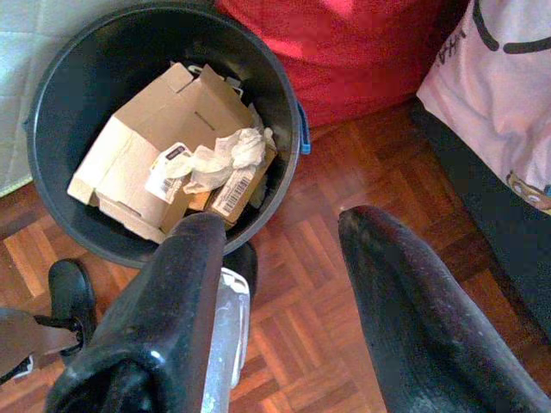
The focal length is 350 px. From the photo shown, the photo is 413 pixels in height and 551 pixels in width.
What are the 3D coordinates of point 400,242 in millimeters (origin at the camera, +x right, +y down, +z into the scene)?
(27, 8, 73)

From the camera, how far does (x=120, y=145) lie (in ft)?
1.445

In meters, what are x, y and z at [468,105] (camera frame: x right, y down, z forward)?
(0.234, -0.118, 0.410)

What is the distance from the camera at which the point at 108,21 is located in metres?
0.378

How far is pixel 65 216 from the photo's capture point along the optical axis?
0.376 meters

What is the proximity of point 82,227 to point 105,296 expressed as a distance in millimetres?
310

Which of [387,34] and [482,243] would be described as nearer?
[387,34]

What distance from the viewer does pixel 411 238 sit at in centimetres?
7.4

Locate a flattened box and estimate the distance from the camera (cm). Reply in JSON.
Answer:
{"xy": [155, 146], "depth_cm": 45.1}

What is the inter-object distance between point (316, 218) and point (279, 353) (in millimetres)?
261

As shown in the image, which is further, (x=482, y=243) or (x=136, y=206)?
(x=482, y=243)

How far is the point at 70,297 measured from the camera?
2.063 feet

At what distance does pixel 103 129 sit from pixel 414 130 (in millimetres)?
527

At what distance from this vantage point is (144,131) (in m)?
0.451

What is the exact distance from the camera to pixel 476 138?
443mm

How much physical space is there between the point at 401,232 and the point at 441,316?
0.073 feet

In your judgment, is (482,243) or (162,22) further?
(482,243)

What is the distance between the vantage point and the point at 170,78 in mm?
441
